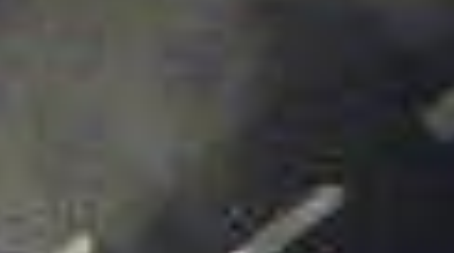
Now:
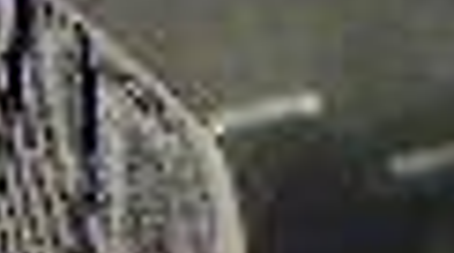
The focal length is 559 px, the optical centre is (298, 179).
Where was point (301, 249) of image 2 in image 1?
out of view
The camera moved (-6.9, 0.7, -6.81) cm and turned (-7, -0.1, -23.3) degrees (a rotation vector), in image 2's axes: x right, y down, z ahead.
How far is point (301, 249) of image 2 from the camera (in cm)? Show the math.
Same point in image 1: out of view, so can't triangulate
Depth by eye ≈ 20.3 cm
